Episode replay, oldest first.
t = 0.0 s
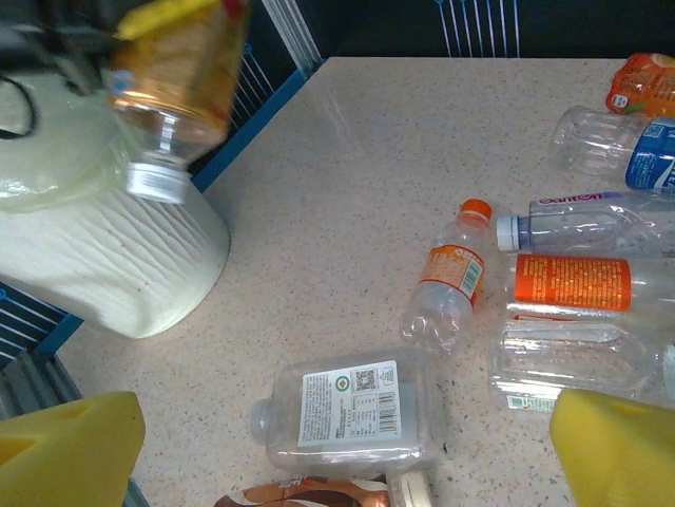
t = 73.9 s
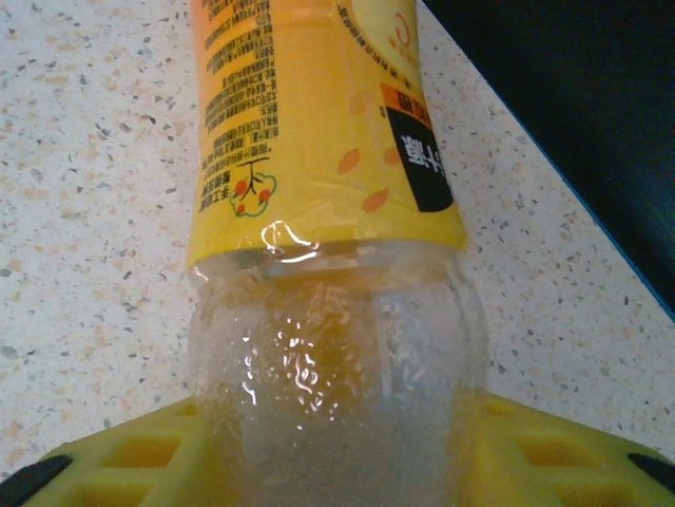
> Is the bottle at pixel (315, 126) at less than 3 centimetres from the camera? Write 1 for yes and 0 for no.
0
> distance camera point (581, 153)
16.8 centimetres or so.
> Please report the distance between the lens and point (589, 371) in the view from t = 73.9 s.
I'd say 14.4 centimetres.
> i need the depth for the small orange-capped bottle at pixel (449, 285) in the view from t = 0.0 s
Somewhere near 34.2 centimetres.
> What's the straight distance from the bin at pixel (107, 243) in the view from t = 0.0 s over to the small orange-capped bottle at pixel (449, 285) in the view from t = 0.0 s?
They're about 34.1 centimetres apart.
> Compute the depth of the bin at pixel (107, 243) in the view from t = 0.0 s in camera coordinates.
The camera is 42.1 centimetres from the bin at pixel (107, 243) in the view from t = 0.0 s.
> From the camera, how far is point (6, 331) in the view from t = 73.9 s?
It's roughly 10.4 centimetres from the lens.
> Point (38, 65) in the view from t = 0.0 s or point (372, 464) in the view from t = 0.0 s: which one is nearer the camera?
Closer: point (38, 65) in the view from t = 0.0 s
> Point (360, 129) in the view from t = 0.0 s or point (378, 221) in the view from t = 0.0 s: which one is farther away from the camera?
Looks like point (360, 129) in the view from t = 0.0 s.
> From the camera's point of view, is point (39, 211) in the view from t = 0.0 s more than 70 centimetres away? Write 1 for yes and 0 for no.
0
